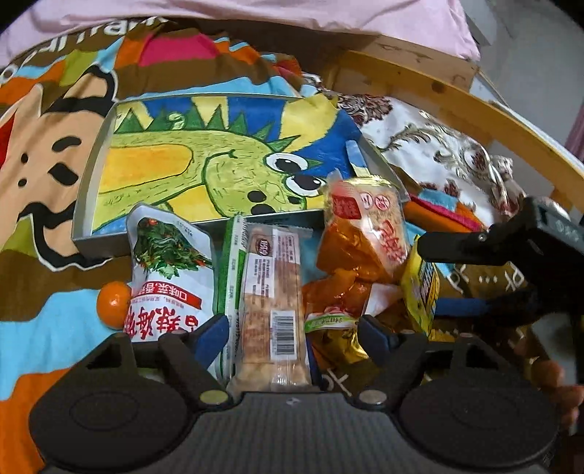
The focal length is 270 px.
the spot at pixel (x=216, y=289) or the spot at pixel (x=194, y=183) farther away - The spot at pixel (x=194, y=183).
distance from camera to the spot at pixel (x=129, y=184) - 25cm.
the spot at pixel (x=181, y=288) depth (from camera) - 15cm.
the spot at pixel (x=210, y=72) vs the spot at pixel (x=483, y=256) closest - The spot at pixel (x=483, y=256).
depth to the spot at pixel (x=168, y=239) - 17cm.
the spot at pixel (x=194, y=183) to the spot at pixel (x=168, y=239) straight line - 13cm.
